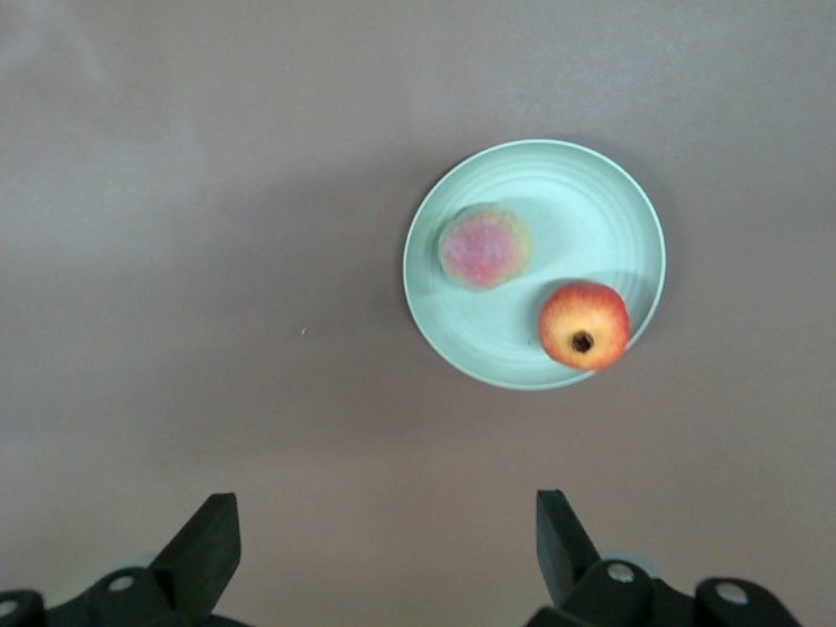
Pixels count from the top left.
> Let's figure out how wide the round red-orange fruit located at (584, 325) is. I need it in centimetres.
Roughly 7.2 centimetres
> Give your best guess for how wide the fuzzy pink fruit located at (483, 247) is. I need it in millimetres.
Roughly 75 millimetres
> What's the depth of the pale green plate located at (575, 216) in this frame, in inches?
Roughly 17.3 inches
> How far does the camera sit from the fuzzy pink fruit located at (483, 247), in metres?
Roughly 0.398 metres
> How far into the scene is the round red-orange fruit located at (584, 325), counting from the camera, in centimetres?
Roughly 40.1 centimetres
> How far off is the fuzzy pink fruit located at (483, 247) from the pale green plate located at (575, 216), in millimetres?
Roughly 101 millimetres
